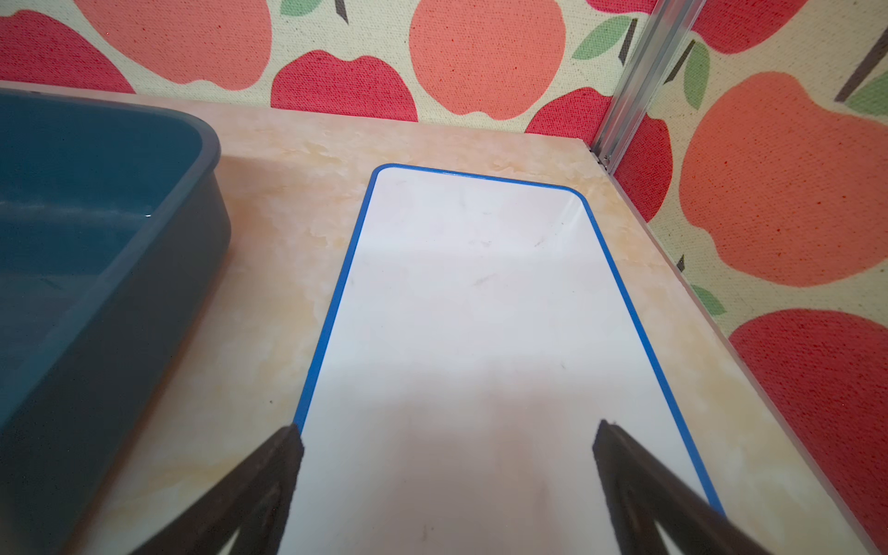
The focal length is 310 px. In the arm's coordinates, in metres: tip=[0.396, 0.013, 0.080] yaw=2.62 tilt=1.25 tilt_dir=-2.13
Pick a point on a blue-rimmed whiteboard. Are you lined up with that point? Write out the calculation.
Blue-rimmed whiteboard: at (485, 348)
Spot straight below the gripper: (424, 500)
Error right in the image ≈ 0.035 m
Error up in the image ≈ 0.076 m
Image right, in the arm's axes = (cos(yaw), sin(yaw)) = (cos(2.62), sin(2.62)) = (-0.867, 0.498)
Image up, in the arm's axes = (-sin(yaw), cos(yaw)) = (-0.498, -0.867)
Move = error right * image right + error up * image up = 0.035 * (-0.867, 0.498) + 0.076 * (-0.498, -0.867) = (-0.068, -0.048) m
Target = tip + move = (0.396, 0.013) + (-0.068, -0.048) = (0.328, -0.035) m
Distance to move = sqrt((-0.068)^2 + (-0.048)^2) = 0.083 m
Lined up (within 0.02 m)? 0.083 >= 0.02, so no
